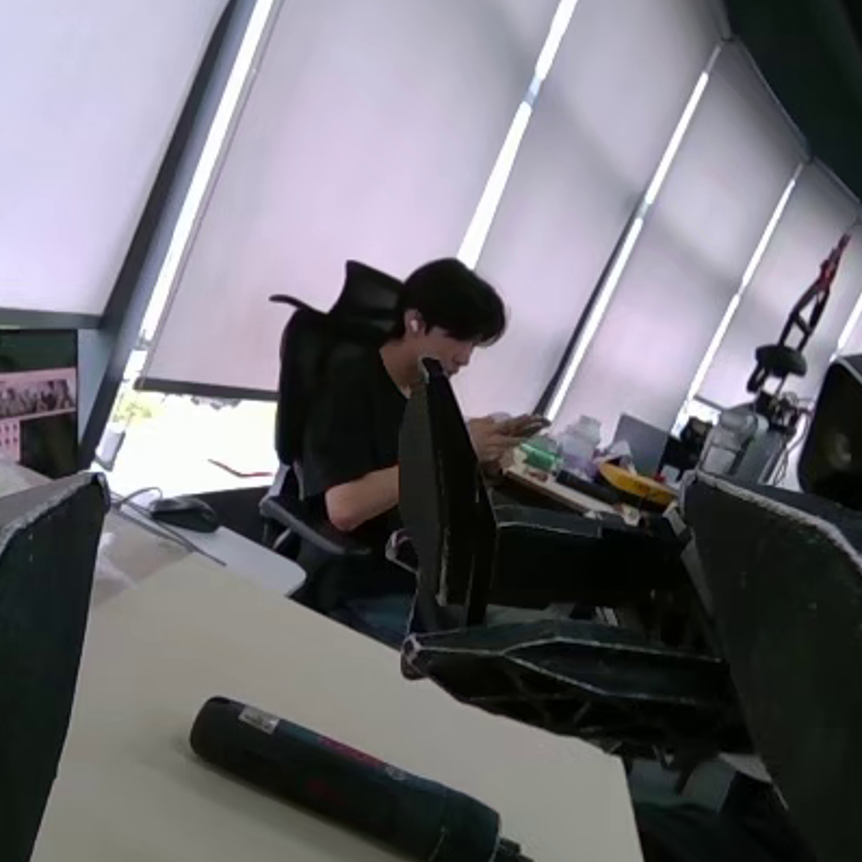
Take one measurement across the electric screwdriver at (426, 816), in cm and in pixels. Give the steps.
Actual size ≈ 4.0 cm
Opposite edges: (409, 855), (442, 784)
Size in pixels = √((442 - 409)² + (855 - 784)²) = 78 px
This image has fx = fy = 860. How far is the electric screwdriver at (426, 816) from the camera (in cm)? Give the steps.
Distance = focal length × actual size / size in pixels = 860 × 4.0 / 78 = 44.1 cm
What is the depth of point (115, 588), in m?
0.626
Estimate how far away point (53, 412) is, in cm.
115.2
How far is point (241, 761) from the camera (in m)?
0.462
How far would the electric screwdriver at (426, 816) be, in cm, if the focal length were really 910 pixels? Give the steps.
Distance = focal length × actual size / size in pixels = 910 × 4.0 / 78 = 46.7 cm
